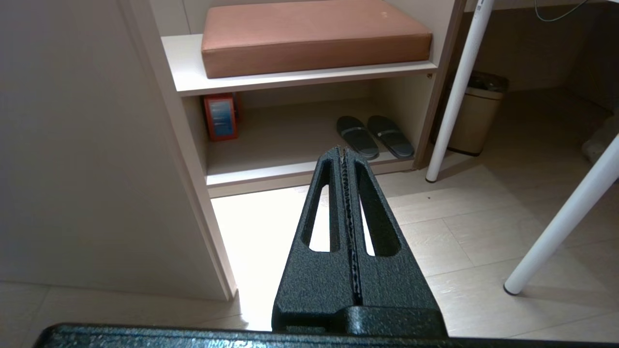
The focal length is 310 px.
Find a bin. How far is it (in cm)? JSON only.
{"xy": [486, 88], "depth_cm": 118.2}
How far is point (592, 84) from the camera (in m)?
1.65
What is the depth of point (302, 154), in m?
1.24
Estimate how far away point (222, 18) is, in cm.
104.9
